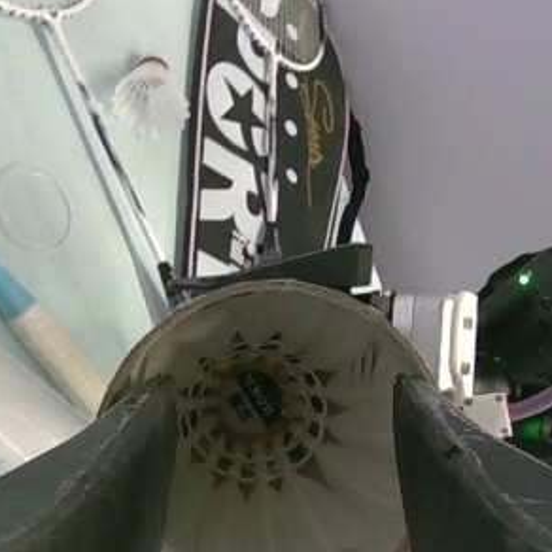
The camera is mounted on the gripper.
<question>Is the white shuttlecock at (x=150, y=103) more than 48 mm wide, edge to edge?</question>
<answer>yes</answer>
<question>In this picture, how far from the camera is the white shuttlecock at (x=150, y=103)? Roughly is fine. Use a full sentence.</question>
<answer>The z-distance from the camera to the white shuttlecock at (x=150, y=103) is 616 mm.</answer>
